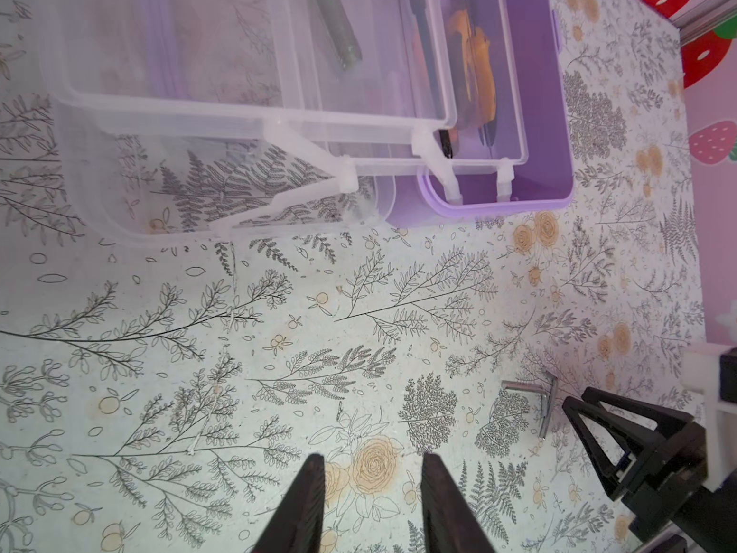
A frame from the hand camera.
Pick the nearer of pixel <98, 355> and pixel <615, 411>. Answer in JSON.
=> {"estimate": "pixel <98, 355>"}
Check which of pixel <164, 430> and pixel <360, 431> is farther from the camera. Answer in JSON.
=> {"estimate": "pixel <360, 431>"}
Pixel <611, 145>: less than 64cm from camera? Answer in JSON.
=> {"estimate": true}
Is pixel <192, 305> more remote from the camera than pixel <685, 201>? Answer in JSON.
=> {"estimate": false}
